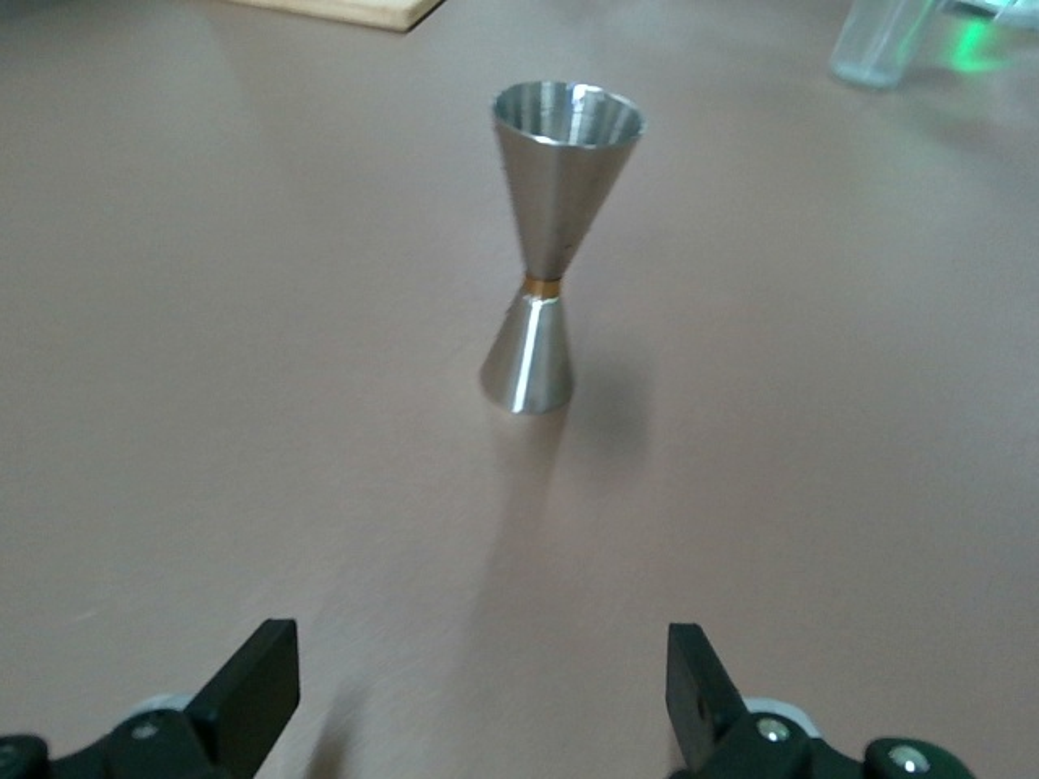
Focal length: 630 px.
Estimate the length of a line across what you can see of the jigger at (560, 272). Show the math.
Actual size ≈ 12.0 cm
Edge pixels: (555, 406), (569, 83)
Size in the image = √((569 - 555)² + (406 - 83)²) = 323 px
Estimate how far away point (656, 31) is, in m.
0.677
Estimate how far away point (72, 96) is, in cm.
41.4
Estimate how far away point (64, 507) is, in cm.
20.5
